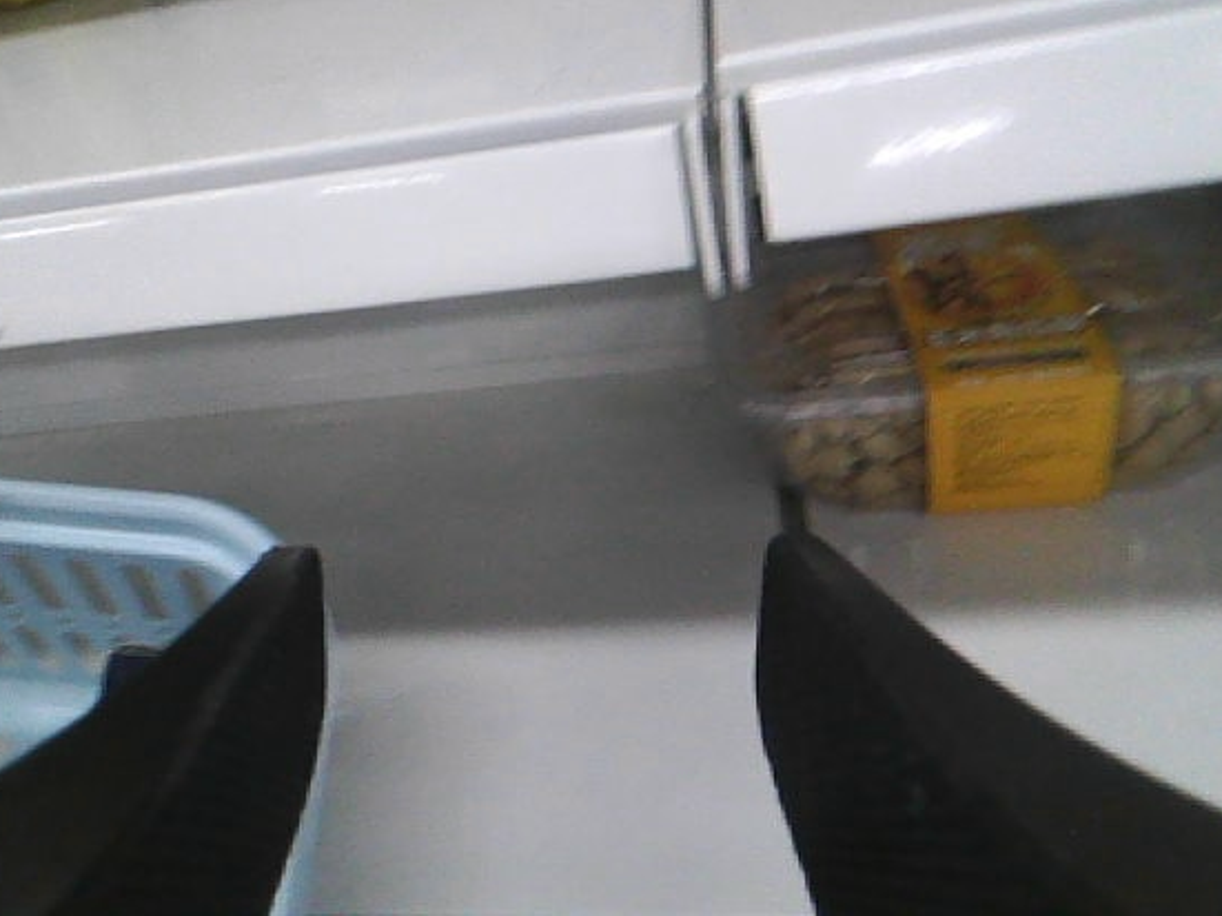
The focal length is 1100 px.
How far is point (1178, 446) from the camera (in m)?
0.479
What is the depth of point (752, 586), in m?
0.506
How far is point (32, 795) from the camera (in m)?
0.070
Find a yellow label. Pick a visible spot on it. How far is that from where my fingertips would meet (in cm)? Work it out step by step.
Where the fingertips would meet: pixel (536, 619), depth ≈ 12.0 cm
Yellow label: pixel (1019, 378), depth ≈ 44.3 cm
Ahead = object depth − fingertip depth = 44.3 − 12.0 = 32.3 cm
Right of the fingertips ≈ 19.3 cm
Down from the fingertips ≈ -1.7 cm
Distance = √(ahead² + right² + down²) = √(32.3² + 19.3² + (-1.7)²) = 37.7 cm
